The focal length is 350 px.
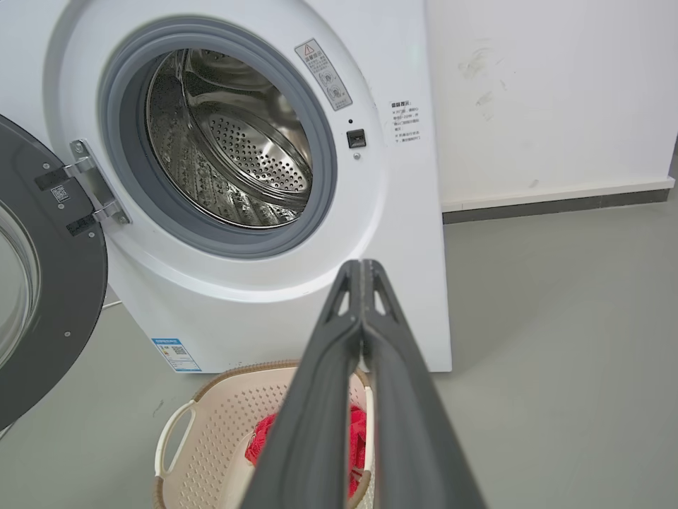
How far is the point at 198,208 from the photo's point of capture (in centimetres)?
65.2

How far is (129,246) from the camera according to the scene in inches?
24.17

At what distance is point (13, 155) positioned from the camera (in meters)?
0.45

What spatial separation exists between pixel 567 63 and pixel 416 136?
2.379ft

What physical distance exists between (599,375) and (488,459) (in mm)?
272

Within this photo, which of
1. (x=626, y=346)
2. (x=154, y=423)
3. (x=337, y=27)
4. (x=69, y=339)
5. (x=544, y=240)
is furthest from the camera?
(x=544, y=240)

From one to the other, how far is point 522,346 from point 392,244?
16.40 inches

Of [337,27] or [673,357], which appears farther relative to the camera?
[673,357]

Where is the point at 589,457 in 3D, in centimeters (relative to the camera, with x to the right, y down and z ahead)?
(39.0, 31.8, 50.9)

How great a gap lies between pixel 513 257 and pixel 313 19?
2.623 ft

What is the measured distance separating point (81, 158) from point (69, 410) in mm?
661

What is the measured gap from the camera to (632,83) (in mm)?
824

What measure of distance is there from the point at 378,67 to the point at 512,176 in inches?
31.09

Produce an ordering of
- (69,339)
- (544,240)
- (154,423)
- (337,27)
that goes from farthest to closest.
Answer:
(544,240), (154,423), (69,339), (337,27)

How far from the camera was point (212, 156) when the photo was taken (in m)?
0.91

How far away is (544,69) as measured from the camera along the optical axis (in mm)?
843

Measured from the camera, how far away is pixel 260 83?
779mm

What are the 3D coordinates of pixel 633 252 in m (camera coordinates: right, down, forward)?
(0.755, -0.004, 0.835)

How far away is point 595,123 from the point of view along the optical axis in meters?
0.89

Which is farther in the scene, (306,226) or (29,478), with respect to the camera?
(29,478)

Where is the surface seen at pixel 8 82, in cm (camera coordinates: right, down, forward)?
(-44.6, -23.2, 46.1)

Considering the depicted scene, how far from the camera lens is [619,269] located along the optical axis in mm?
804

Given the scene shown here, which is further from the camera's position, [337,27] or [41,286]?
[41,286]
